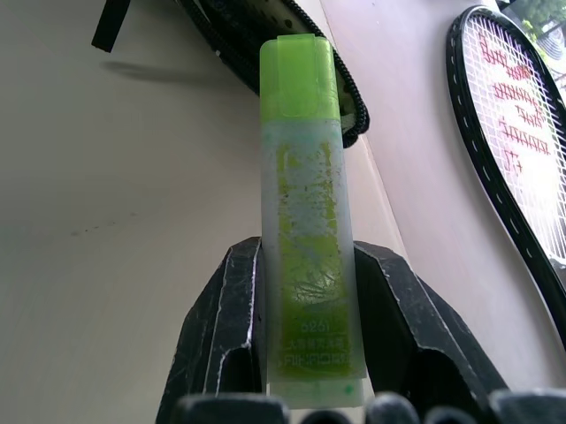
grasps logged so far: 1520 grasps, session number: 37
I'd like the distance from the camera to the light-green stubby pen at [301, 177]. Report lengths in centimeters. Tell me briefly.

In camera coordinates, the light-green stubby pen at [301, 177] has a depth of 9.0 centimeters.

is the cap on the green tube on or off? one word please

on

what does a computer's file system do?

it organizes how files are stored, named and found on a storage device.

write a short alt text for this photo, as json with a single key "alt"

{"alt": "a black gripper holding a worn, capped green tube above a pale surface, with a racket off to the right"}

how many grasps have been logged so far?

1520 grasps have been logged so far.

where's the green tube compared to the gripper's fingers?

between the two fingers

